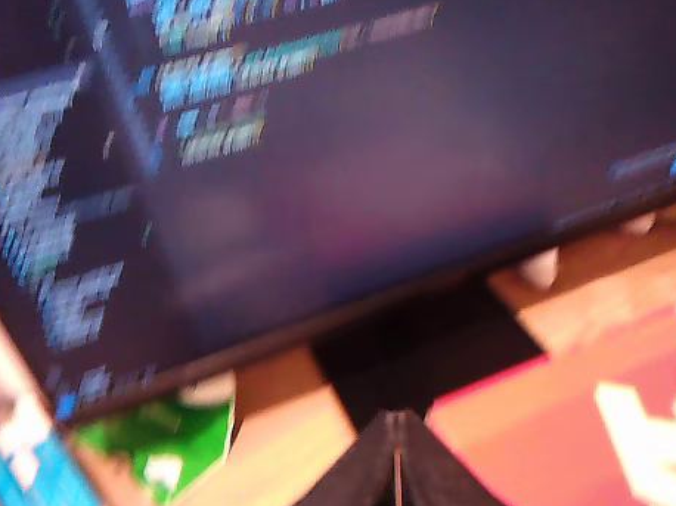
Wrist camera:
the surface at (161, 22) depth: 0.341 meters
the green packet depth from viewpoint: 0.533 meters
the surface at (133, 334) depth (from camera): 0.413 meters
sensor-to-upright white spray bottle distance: can't see any upright white spray bottle
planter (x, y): not visible
